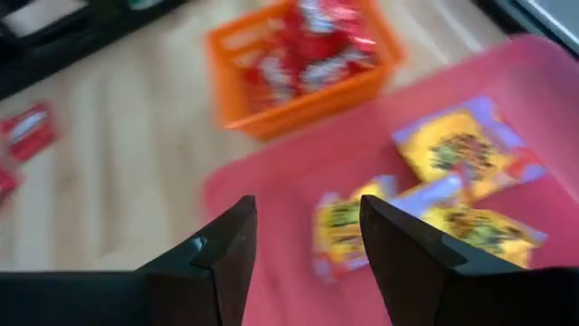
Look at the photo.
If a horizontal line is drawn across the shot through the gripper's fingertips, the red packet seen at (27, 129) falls above it.
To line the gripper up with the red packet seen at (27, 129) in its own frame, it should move 0.340 metres to the left and 0.037 metres down.
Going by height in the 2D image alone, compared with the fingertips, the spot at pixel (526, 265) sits lower.
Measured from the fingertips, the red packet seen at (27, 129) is 0.430 metres away.
